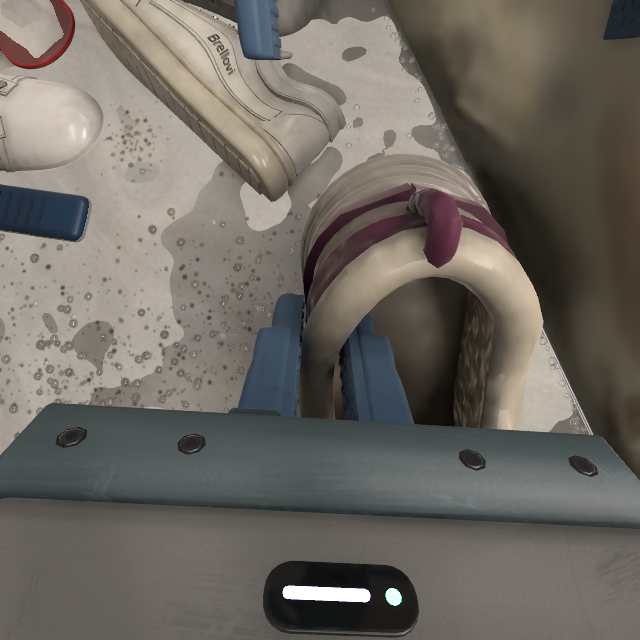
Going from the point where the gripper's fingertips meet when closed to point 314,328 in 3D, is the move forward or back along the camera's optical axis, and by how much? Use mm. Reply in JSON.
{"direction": "back", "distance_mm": 45}

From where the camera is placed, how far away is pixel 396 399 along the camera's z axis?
0.104m

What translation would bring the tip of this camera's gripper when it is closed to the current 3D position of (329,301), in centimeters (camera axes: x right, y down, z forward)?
(0.2, -0.4, -5.3)

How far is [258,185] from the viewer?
1.007 ft

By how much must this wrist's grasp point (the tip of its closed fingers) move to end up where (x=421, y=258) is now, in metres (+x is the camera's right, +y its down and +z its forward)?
(0.025, -0.014, -0.065)

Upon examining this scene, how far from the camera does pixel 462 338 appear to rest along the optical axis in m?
0.191

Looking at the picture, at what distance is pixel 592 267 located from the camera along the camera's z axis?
22.0 centimetres

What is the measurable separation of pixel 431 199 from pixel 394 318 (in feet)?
0.327

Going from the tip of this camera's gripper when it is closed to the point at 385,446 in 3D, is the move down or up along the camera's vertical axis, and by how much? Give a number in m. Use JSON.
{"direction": "down", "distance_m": 0.025}

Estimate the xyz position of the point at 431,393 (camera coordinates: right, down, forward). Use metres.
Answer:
(0.060, 0.040, 0.210)

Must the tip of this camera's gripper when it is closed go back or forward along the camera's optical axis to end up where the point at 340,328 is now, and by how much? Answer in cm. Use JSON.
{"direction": "back", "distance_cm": 4.9}

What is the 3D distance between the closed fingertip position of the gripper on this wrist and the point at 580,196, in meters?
0.159

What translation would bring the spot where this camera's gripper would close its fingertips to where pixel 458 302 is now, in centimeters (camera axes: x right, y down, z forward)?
(6.4, -0.7, 1.9)

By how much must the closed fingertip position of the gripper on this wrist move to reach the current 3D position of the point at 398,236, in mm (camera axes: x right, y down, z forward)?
(20, -21, -61)

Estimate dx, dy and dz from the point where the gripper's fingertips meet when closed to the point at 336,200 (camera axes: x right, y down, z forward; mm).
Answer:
(7, -54, 15)

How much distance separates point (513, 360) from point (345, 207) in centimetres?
8.3

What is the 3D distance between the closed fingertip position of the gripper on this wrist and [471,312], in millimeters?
69

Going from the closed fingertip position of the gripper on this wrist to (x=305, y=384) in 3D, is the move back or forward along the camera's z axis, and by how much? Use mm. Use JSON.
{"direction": "back", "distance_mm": 19}

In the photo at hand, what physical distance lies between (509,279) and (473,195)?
89mm

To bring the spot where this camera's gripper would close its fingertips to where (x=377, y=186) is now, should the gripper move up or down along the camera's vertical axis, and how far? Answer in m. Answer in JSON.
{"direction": "up", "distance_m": 0.054}
